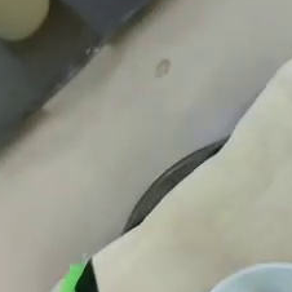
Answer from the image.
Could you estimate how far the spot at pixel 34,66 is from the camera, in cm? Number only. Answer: 42.7
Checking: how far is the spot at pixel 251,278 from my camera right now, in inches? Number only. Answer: 11.2
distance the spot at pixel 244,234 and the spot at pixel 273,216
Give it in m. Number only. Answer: 0.024
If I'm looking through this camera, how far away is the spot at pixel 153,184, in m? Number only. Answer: 0.337
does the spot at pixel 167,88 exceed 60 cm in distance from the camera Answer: No
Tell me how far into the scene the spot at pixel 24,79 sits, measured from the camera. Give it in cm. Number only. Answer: 42.9
